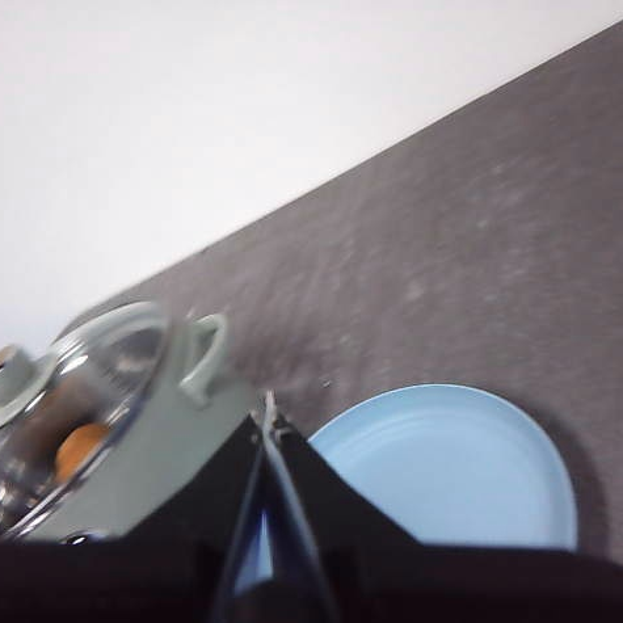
- Compute the displacement from the fingertips to the light blue plate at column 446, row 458 in the end-effector frame.
- To get to the light blue plate: 0.109 m to the right, 0.139 m down and 0.186 m forward.
- how much the gripper must go left-right, up-down and front-back for touching the lid at column 3, row 484?
- It needs 0.215 m to the left, 0.236 m down and 0.289 m forward.
